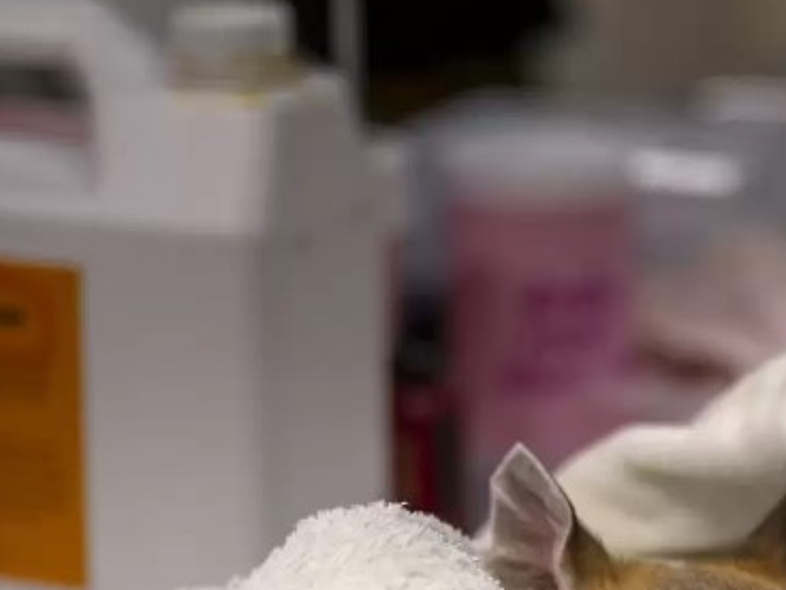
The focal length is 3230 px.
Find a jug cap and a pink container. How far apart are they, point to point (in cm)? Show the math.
Jug cap: at (231, 43), depth ≈ 105.0 cm
Pink container: at (535, 291), depth ≈ 139.4 cm
Offset in the image plane ≈ 8.8 cm
Depth offset = 139.4 - 105.0 = 34.4 cm
Total distance = √(offset in the image plane² + depth offset²) = √(8.8² + 34.4²) = 35.5 cm
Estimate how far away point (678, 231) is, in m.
1.563
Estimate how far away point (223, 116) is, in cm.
104.8
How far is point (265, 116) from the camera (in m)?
1.053
